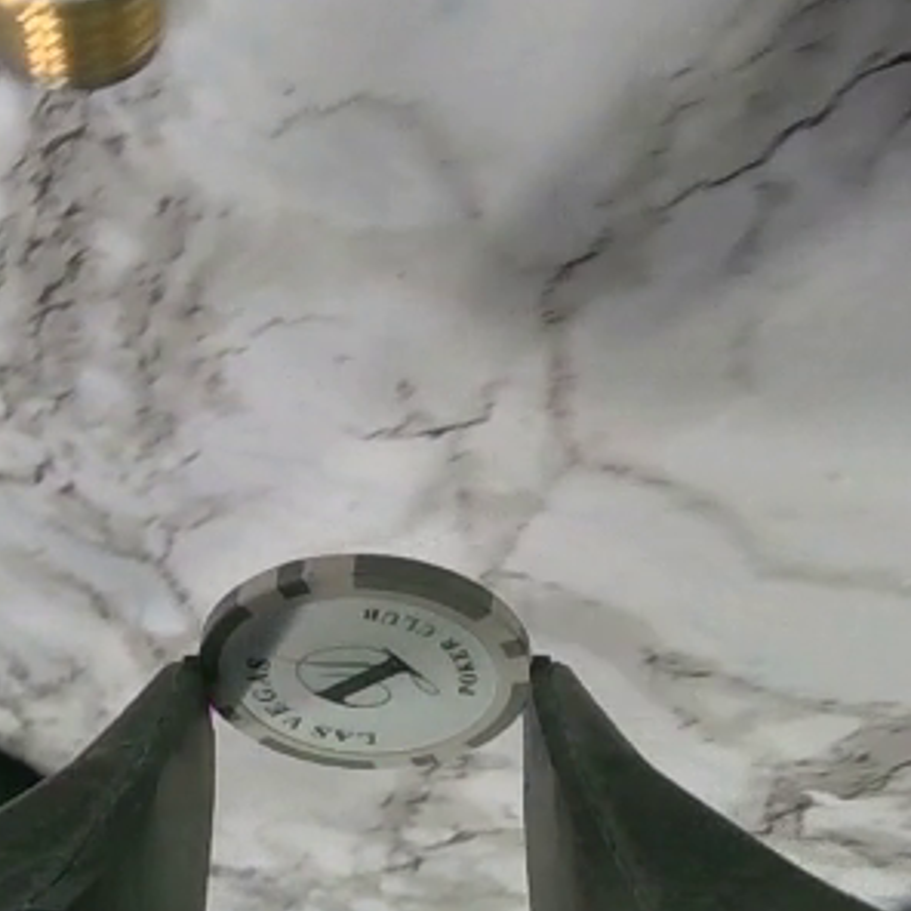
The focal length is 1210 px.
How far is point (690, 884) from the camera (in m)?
0.078
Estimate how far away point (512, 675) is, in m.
0.141
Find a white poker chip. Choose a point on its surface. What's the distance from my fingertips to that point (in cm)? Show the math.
Where the fingertips would meet: pixel (377, 686), depth ≈ 14.9 cm
White poker chip: pixel (346, 660), depth ≈ 14.0 cm
Forward = object depth - fingertip depth = 14.0 - 14.9 = -0.9 cm
Right of the fingertips ≈ -0.3 cm
Down from the fingertips ≈ -0.4 cm
Total distance = √(forward² + right² + down²) = √((-0.9)² + (-0.3)² + (-0.4)²) = 1.0 cm
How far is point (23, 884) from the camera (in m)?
0.081
